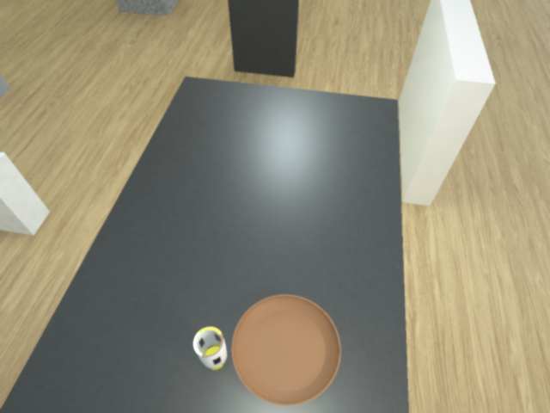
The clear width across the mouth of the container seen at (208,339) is 0.04 m.
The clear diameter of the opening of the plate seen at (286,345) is 0.17 m.
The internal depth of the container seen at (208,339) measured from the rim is 0.07 m.
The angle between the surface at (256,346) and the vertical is 90 deg.
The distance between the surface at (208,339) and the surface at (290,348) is 0.14 m.
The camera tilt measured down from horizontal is 52 deg.
